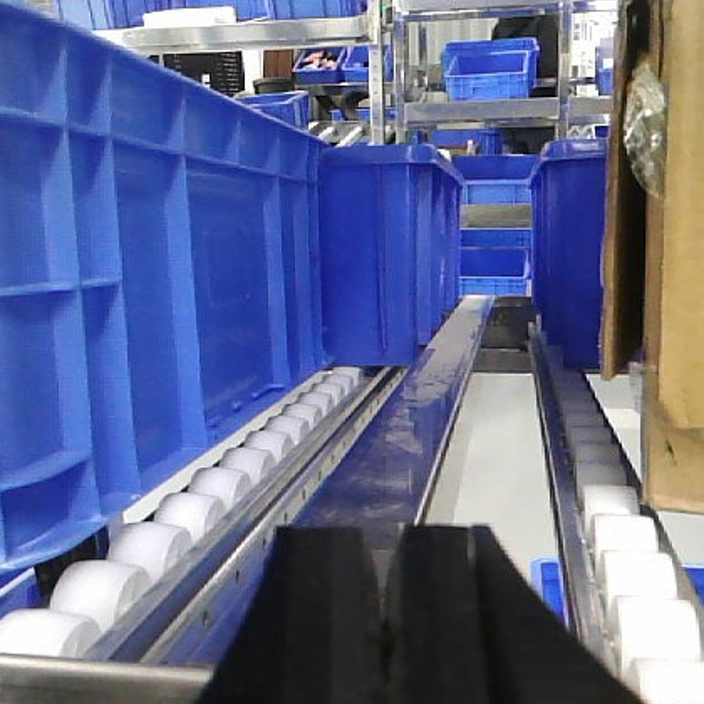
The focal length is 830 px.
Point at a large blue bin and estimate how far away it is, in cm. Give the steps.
Position in the image: (93, 297)
Edge pixels: (84, 32), (84, 537)
Apparent size = 537 − 32 = 505 px
Actual size ≈ 16.1 cm
Distance from the camera = focal length × actual size ÷ apparent size = 830 × 16.1 ÷ 505 = 26.5 cm
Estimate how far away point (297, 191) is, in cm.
53.3
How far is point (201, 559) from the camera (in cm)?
33.9
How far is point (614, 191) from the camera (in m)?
0.362
